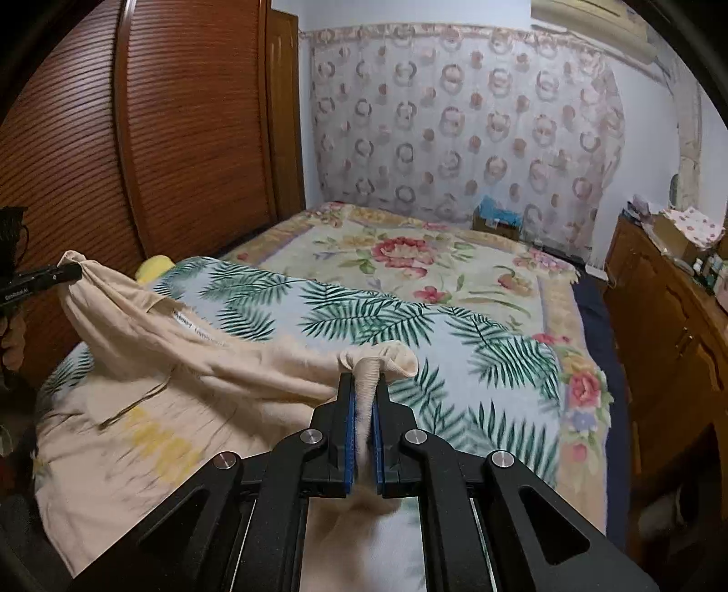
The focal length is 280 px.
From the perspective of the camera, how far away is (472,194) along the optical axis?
5.550 ft

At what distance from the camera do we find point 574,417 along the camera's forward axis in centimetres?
49.7

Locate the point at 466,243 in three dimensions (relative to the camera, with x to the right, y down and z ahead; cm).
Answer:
(42.1, -28.9, 117.7)

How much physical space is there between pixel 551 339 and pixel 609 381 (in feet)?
0.751

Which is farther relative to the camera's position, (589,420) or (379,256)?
(379,256)

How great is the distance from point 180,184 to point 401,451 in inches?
42.30

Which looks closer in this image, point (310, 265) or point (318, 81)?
point (310, 265)

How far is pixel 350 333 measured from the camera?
31.7cm

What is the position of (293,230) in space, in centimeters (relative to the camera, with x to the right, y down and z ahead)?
(-32.2, -34.1, 116.8)

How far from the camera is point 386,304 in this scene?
13.85 inches

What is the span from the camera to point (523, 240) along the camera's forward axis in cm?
156.6

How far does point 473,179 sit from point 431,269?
104.1cm

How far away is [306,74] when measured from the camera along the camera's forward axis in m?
1.554

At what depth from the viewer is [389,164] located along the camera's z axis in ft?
5.930

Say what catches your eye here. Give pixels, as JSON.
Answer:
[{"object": "slatted wooden wardrobe", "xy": [136, 136]}]

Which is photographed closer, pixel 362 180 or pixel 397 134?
pixel 397 134

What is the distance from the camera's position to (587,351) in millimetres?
673

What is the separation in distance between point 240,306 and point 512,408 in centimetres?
34.5
